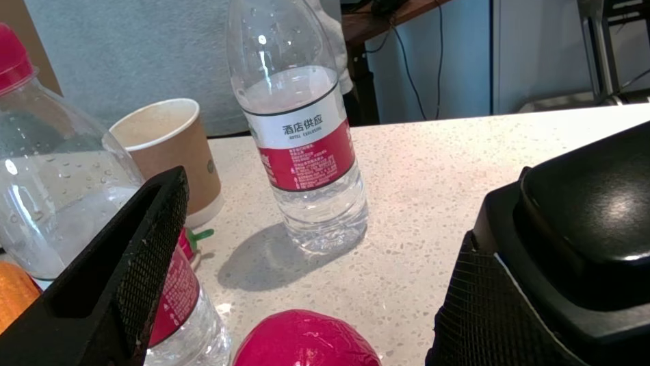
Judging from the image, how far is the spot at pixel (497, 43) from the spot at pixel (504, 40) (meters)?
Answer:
approximately 0.024 m
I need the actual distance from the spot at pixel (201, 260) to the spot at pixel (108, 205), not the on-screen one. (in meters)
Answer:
approximately 0.172 m
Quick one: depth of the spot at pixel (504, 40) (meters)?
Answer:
approximately 1.490 m
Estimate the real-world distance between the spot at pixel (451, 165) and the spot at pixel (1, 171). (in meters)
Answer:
approximately 0.314 m
